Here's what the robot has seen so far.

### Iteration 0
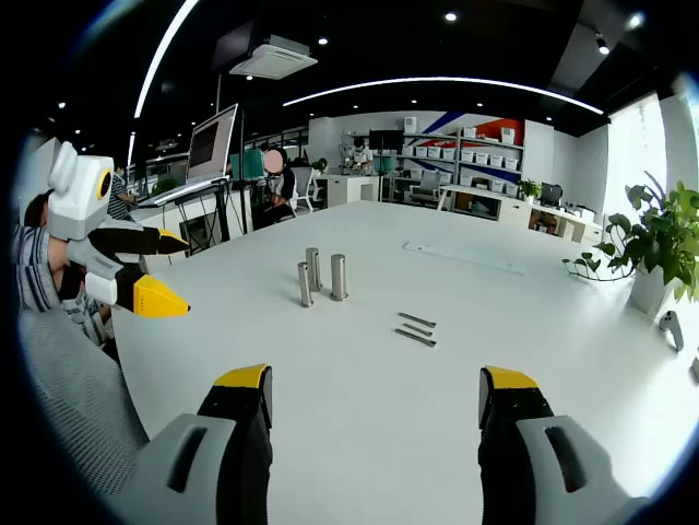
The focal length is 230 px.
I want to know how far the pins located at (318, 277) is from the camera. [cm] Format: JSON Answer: {"answer_cm": 35.0}

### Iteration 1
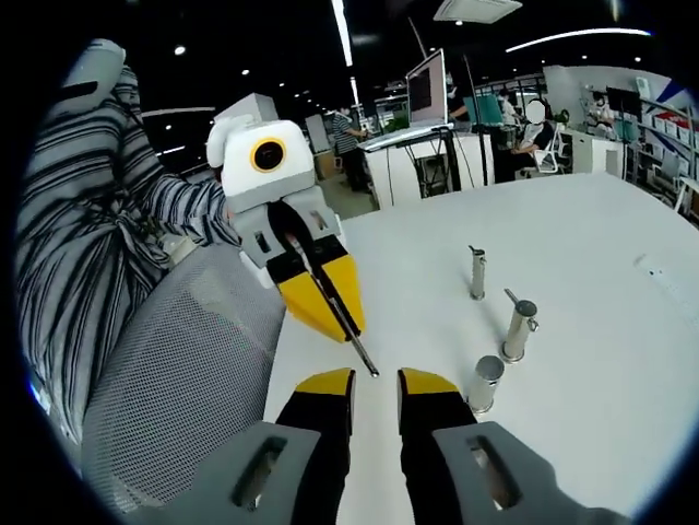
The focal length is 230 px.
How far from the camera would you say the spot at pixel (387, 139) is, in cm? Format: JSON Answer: {"answer_cm": 53.8}
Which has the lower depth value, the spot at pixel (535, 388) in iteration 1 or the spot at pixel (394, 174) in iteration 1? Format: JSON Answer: {"answer": "spot at pixel (535, 388) in iteration 1"}
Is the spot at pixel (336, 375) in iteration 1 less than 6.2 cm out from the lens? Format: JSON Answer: {"answer": false}
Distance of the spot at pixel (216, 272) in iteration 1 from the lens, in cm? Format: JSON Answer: {"answer_cm": 29.4}
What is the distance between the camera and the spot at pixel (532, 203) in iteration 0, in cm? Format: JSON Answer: {"answer_cm": 238.4}
